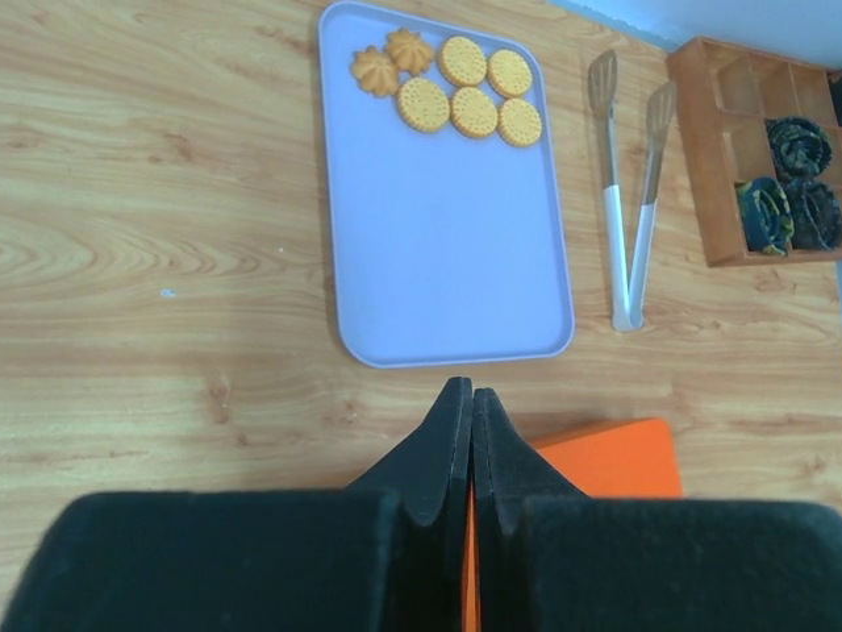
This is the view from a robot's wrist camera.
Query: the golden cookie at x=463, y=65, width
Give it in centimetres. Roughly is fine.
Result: About 5 cm.
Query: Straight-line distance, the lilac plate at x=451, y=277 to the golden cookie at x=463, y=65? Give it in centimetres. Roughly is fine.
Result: That's roughly 20 cm.
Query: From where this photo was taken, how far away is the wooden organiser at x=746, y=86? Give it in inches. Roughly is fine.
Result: That's 27 in.
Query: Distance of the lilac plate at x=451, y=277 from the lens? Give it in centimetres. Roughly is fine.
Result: Roughly 48 cm.
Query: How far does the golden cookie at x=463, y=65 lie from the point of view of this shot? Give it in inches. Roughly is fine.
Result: It's about 20 in away.
